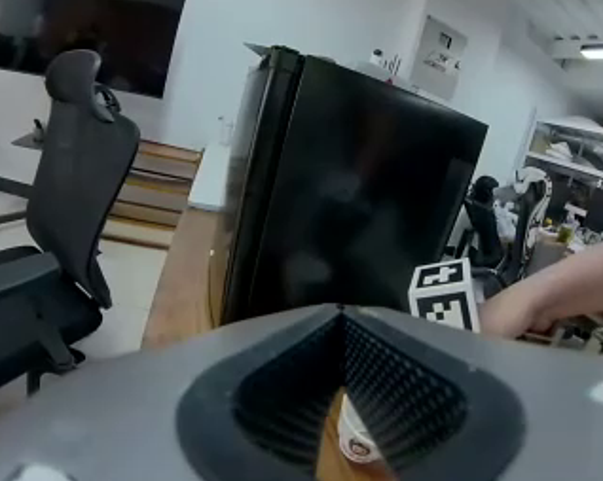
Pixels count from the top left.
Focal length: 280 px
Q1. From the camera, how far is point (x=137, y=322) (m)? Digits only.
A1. 1.374

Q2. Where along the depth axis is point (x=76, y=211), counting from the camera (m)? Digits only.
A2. 0.728

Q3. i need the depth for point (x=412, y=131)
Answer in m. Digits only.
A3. 0.362

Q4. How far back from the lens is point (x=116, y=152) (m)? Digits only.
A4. 0.661

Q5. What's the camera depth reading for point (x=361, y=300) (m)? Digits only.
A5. 0.496

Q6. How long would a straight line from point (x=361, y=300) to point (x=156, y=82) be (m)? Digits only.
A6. 1.578

